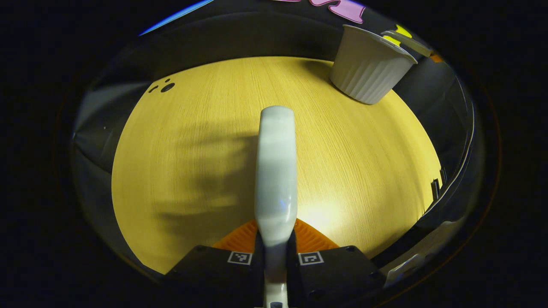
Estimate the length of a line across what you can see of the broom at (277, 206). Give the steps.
True size ≈ 3.3 cm
Edge pixels: (254, 206), (297, 206)
Size in pixels = 297 − 254 = 43 px
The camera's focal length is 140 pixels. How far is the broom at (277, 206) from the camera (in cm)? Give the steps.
Distance = focal length × true size ÷ size in pixels = 140 × 3.3 ÷ 43 = 10.7 cm
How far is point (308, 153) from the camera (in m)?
0.210
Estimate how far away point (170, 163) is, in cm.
18.7
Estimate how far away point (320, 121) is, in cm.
23.5
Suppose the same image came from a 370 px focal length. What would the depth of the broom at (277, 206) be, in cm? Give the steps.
Distance = focal length × true size ÷ size in pixels = 370 × 3.3 ÷ 43 = 28.4 cm
